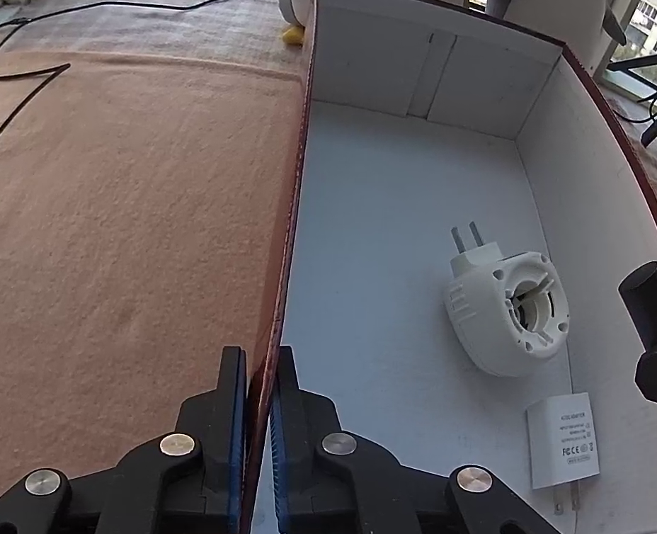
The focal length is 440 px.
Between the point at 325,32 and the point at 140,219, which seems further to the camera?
the point at 325,32

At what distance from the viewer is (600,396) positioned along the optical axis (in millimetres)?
202

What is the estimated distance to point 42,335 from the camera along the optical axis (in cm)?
18.6

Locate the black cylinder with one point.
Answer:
[650,303]

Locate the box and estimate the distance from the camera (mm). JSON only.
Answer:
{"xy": [413, 264], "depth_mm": 251}

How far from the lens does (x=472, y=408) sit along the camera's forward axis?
21.1 centimetres

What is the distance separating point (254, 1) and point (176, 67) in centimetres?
15.9

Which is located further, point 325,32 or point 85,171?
point 325,32

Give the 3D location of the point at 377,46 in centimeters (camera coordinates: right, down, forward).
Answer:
(3.9, -15.1, 27.4)

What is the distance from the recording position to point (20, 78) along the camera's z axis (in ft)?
0.936

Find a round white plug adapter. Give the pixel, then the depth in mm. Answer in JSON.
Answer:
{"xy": [506, 311], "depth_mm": 187}

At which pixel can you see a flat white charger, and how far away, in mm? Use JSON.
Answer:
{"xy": [563, 439], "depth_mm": 187}

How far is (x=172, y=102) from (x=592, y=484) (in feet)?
1.218

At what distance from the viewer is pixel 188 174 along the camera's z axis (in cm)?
25.7

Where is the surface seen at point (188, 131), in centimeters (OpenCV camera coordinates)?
(-9.4, -9.4, 27.8)

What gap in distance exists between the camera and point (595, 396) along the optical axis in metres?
0.207

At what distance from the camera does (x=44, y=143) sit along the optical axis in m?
0.251

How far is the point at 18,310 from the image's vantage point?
0.619 feet

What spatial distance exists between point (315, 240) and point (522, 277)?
0.115m

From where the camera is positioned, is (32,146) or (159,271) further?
(32,146)

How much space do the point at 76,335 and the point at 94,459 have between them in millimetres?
65
